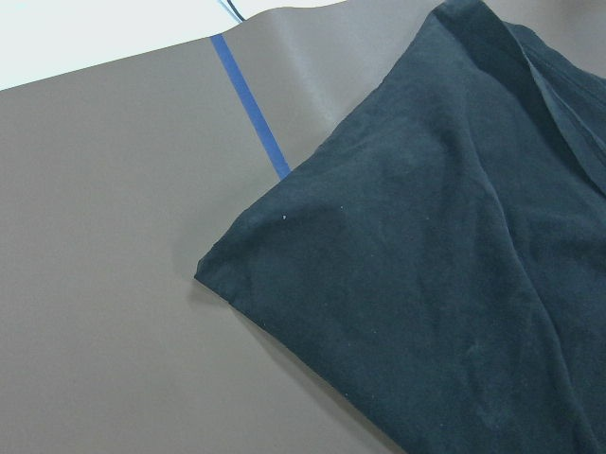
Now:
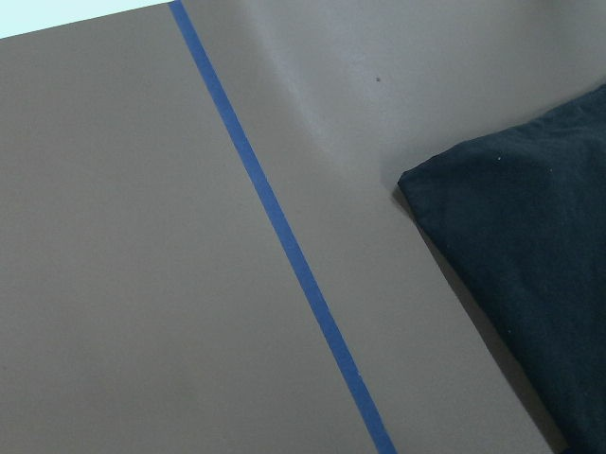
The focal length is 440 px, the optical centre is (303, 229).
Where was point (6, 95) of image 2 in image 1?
[63, 131]
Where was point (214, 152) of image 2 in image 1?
[257, 179]
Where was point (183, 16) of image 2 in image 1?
[222, 50]
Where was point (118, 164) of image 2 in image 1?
[169, 193]
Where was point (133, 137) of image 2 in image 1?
[182, 167]
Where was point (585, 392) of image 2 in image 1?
out of view
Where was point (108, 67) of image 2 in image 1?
[155, 101]
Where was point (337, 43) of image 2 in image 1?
[368, 69]
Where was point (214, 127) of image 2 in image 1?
[256, 155]
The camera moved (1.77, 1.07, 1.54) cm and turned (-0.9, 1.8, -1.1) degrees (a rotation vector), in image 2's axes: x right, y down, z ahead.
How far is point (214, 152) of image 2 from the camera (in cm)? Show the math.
Same point in image 1: (257, 179)
Lens distortion: small
With the camera's turn undone = (257, 179) rotated by (0.9, -1.8, 1.1) degrees = (244, 171)
Parallax in x = 244 - 214 = 30 px
Pixels from centre = 244 - 303 = -59 px
Depth = (focal length · move right - pixels from centre · move ahead) / parallax = (440 · 1.77 - (-59) · 1.54) / 30 = (778.8 - (-90.86)) / 30 = 869.66 / 30 = 29.0 cm
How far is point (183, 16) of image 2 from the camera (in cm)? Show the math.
Same point in image 1: (222, 50)
Lens distortion: small
With the camera's turn undone = (222, 50) rotated by (0.9, -1.8, 1.1) degrees = (211, 39)
Parallax in x = 211 - 183 = 28 px
Pixels from centre = 211 - 303 = -92 px
Depth = (focal length · move right - pixels from centre · move ahead) / parallax = (440 · 1.77 - (-92) · 1.54) / 28 = (778.8 - (-141.68)) / 28 = 920.48 / 28 = 32.9 cm
